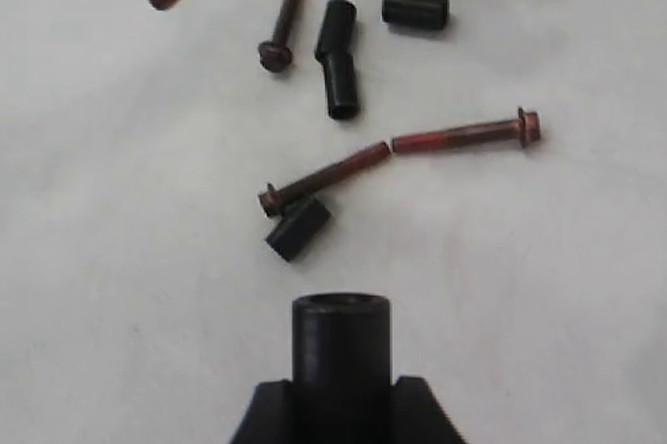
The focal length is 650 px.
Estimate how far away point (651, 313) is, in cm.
27.8
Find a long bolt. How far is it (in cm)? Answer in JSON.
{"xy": [273, 200], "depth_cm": 32.6}
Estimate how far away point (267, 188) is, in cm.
34.6
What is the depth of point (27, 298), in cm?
36.7
